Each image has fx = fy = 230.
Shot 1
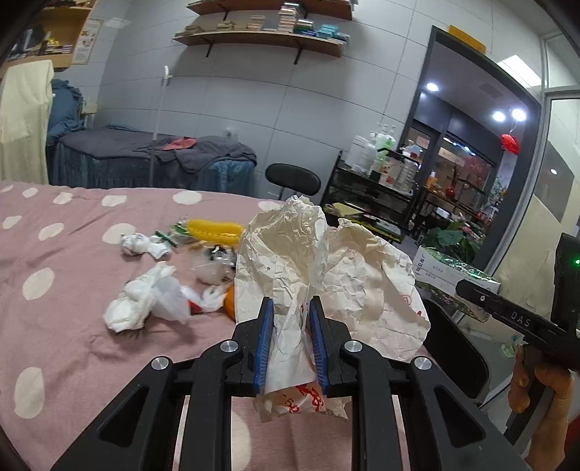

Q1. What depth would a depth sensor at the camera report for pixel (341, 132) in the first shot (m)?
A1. 1.23 m

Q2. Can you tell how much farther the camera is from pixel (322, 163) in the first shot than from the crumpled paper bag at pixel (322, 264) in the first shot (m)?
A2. 1.20 m

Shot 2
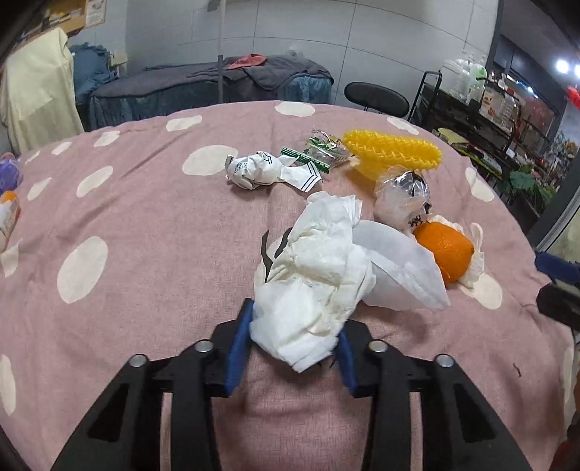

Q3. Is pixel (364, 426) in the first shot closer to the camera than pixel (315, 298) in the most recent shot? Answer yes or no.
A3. yes

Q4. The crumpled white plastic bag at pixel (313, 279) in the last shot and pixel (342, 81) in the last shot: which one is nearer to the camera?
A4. the crumpled white plastic bag at pixel (313, 279) in the last shot

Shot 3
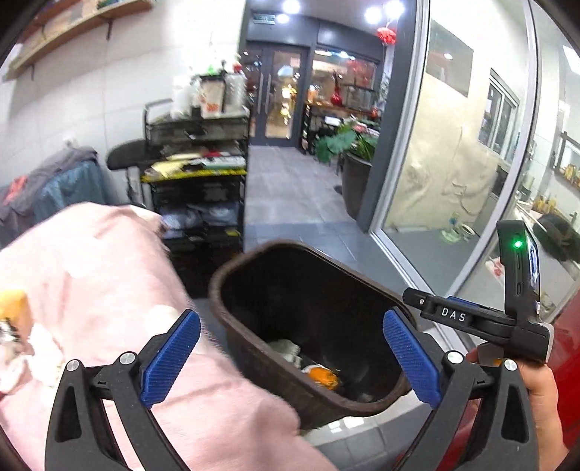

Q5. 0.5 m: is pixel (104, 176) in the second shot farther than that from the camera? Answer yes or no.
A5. no

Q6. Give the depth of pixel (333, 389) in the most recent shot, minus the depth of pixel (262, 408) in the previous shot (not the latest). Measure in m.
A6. 0.30 m

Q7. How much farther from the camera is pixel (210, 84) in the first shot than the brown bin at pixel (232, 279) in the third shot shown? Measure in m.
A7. 0.95 m

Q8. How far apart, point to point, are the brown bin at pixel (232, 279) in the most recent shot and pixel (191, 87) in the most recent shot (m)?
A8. 0.69 m

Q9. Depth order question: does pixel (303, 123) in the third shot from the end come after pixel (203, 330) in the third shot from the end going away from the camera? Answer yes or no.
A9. yes

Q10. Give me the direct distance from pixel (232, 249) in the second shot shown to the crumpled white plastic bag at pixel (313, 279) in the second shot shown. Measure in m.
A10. 0.08 m

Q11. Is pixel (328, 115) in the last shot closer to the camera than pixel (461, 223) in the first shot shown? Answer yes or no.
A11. no

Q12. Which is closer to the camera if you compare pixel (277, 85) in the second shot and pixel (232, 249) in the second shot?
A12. pixel (232, 249) in the second shot

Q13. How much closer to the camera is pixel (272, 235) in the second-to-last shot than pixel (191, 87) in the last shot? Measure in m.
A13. 0.45 m

